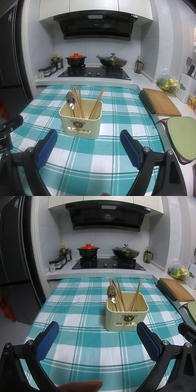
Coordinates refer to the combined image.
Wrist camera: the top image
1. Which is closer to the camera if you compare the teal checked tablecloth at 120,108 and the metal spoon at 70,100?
Looks like the metal spoon.
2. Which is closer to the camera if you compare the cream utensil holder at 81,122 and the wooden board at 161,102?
Looks like the cream utensil holder.
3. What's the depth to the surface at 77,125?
32.4 cm from the camera.
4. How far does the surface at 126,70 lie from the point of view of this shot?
About 119.8 cm.
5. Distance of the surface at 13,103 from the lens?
Its depth is about 90.7 cm.
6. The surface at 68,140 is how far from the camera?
I'd estimate 35.4 cm.
